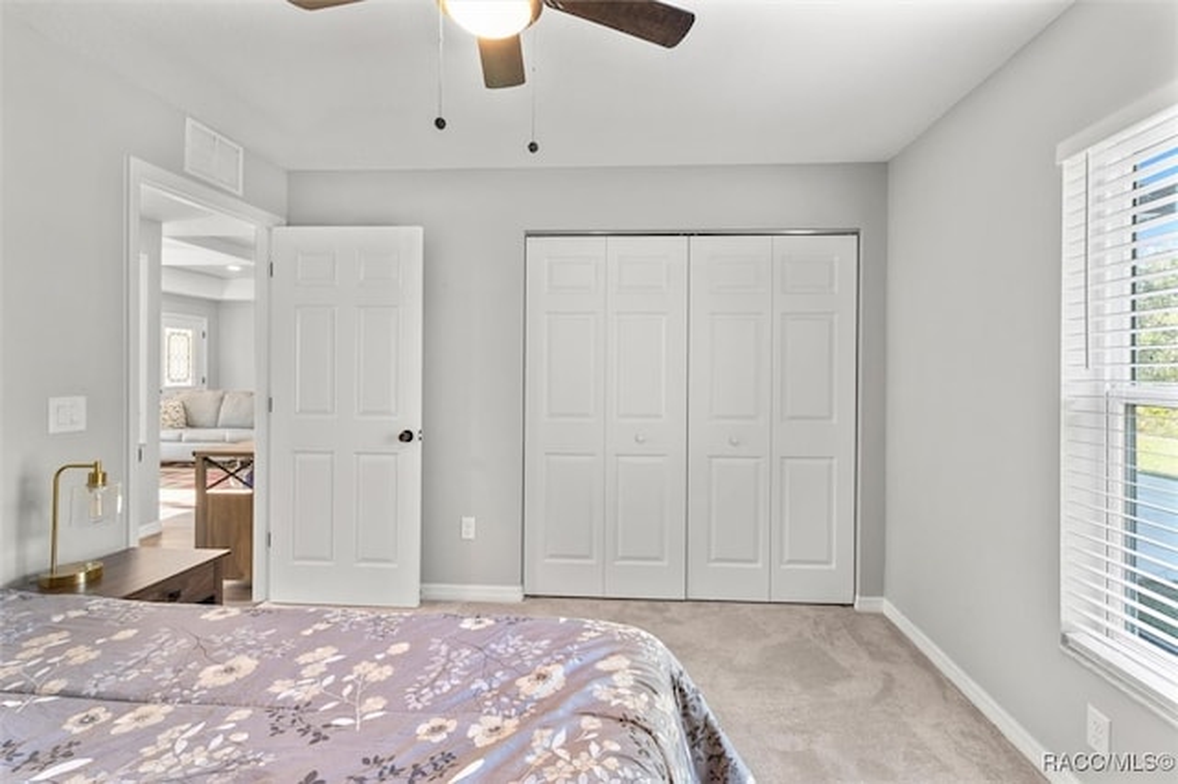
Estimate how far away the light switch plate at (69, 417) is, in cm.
203.5
